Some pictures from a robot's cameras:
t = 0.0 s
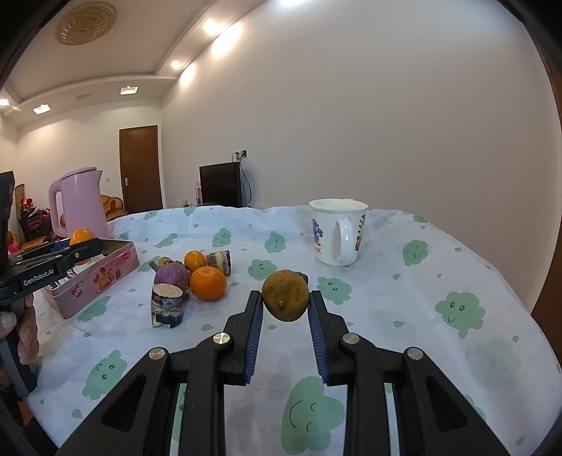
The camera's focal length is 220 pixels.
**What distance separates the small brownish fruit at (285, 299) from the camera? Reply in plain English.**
The camera sees the small brownish fruit at (285, 299) at a depth of 11.0 centimetres.

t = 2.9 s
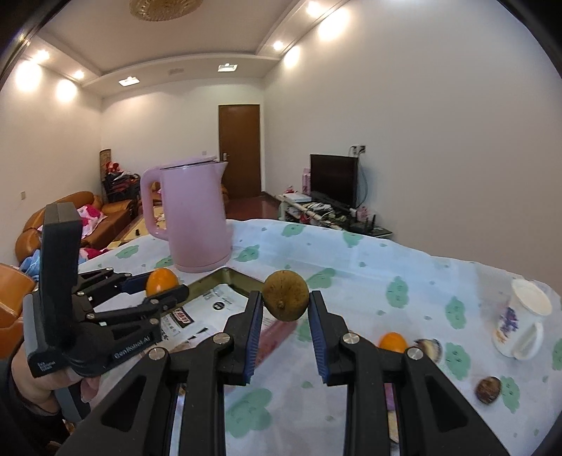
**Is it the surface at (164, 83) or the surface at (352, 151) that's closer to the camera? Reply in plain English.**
In the comparison between the surface at (164, 83) and the surface at (352, 151), the closer to the camera is the surface at (352, 151).

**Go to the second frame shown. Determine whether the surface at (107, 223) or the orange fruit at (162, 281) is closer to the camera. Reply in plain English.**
Of the surface at (107, 223) and the orange fruit at (162, 281), the one in front from the camera's view is the orange fruit at (162, 281).

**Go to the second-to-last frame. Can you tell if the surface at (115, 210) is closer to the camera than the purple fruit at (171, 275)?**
Nope

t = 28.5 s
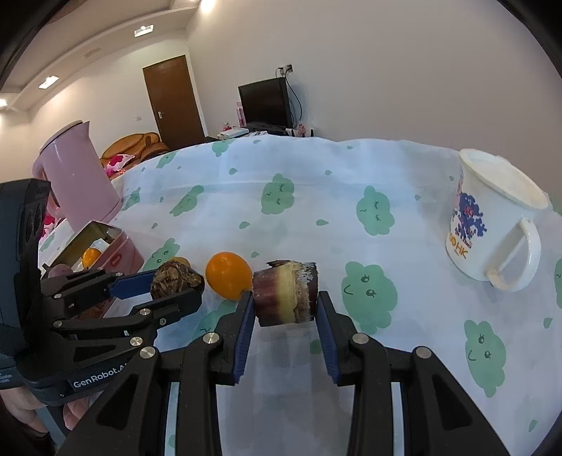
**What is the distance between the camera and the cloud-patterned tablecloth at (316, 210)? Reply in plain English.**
The cloud-patterned tablecloth at (316, 210) sits 24.5 centimetres from the camera.

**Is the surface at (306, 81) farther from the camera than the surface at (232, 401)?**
Yep

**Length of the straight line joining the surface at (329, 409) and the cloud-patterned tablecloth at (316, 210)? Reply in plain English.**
The segment joining the surface at (329, 409) and the cloud-patterned tablecloth at (316, 210) has a length of 20.1 centimetres.

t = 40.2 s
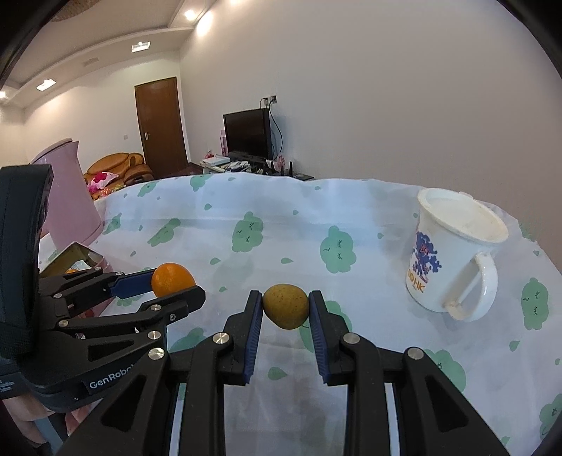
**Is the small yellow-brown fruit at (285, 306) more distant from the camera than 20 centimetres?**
Nope

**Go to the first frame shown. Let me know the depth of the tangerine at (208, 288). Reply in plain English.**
The range from the camera to the tangerine at (208, 288) is 24.7 centimetres.

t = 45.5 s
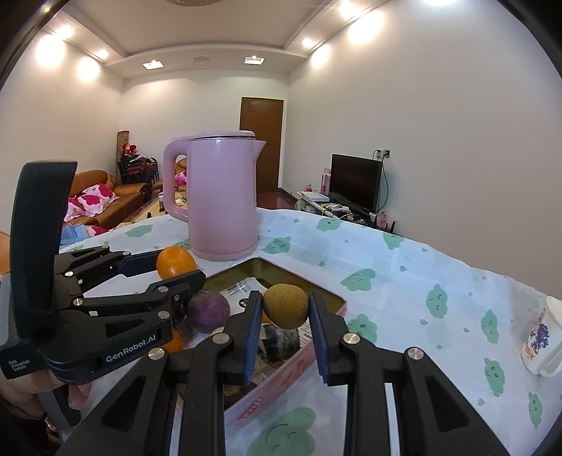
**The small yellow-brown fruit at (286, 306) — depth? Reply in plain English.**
The picture puts the small yellow-brown fruit at (286, 306) at a depth of 11.0 centimetres.

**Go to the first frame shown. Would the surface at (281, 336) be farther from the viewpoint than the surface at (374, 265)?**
Nope

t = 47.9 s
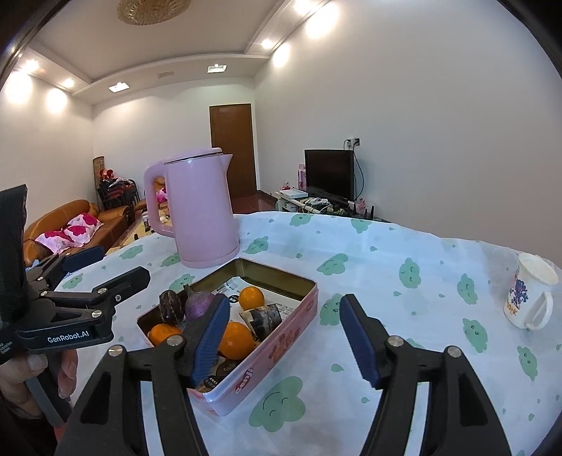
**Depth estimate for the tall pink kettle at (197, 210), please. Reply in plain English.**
From the viewpoint of this photo, the tall pink kettle at (197, 210) is 38.0 centimetres away.

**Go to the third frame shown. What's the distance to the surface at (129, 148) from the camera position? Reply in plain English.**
The camera is separated from the surface at (129, 148) by 268.5 centimetres.

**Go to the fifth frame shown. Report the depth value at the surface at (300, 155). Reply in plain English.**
Along the camera's viewing axis, the surface at (300, 155) is 335.7 centimetres out.

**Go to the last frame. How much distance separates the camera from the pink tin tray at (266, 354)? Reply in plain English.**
Along the camera's viewing axis, the pink tin tray at (266, 354) is 19.2 centimetres out.

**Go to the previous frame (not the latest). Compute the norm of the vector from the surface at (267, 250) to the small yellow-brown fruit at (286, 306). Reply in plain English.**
Straight-line distance, the surface at (267, 250) to the small yellow-brown fruit at (286, 306): 31.7 centimetres.

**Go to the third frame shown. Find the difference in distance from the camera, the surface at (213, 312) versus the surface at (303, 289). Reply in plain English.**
Compared with the surface at (303, 289), the surface at (213, 312) is farther from the lens by 4.9 centimetres.

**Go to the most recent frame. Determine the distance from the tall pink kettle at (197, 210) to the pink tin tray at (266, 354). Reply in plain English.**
From the tall pink kettle at (197, 210) to the pink tin tray at (266, 354) it is 29.3 centimetres.

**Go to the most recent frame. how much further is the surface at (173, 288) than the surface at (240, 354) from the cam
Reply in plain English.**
The additional distance from the camera to the surface at (173, 288), beyond the surface at (240, 354), is 15.3 centimetres.

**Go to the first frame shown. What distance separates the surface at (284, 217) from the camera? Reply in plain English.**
The distance from the camera to the surface at (284, 217) is 47.2 centimetres.

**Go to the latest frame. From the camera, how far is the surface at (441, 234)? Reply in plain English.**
The estimated depth of the surface at (441, 234) from the camera is 112.2 centimetres.

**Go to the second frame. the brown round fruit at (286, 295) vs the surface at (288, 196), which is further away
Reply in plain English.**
Of the brown round fruit at (286, 295) and the surface at (288, 196), the one sitting further away is the surface at (288, 196).

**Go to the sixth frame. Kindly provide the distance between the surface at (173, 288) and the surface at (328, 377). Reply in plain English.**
In the real scene, the surface at (173, 288) and the surface at (328, 377) are separated by 29.8 centimetres, point to point.

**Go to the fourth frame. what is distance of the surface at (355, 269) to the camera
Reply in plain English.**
The z-distance from the camera to the surface at (355, 269) is 23.0 centimetres.

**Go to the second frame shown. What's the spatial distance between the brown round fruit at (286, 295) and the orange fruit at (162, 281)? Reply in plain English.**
The 3D distance between the brown round fruit at (286, 295) and the orange fruit at (162, 281) comes to 14.3 centimetres.

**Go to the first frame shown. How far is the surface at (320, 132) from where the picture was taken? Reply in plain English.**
The range from the camera to the surface at (320, 132) is 130.4 centimetres.

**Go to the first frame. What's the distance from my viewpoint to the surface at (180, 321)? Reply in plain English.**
The surface at (180, 321) lies at roughly 21.1 centimetres from the camera.

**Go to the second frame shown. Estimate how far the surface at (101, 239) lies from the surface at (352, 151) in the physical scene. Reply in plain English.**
The real-world distance between the surface at (352, 151) and the surface at (101, 239) is approximately 274.2 centimetres.

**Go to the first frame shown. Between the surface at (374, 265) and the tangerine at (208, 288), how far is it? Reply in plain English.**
The distance from the tangerine at (208, 288) to the surface at (374, 265) is 25.1 centimetres.

